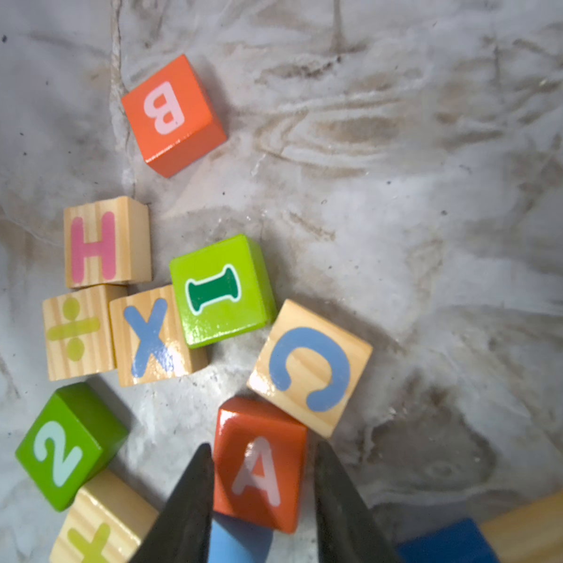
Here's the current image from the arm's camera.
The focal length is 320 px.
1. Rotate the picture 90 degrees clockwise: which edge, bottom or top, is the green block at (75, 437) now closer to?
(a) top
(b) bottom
a
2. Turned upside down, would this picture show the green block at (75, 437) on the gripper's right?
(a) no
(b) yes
b
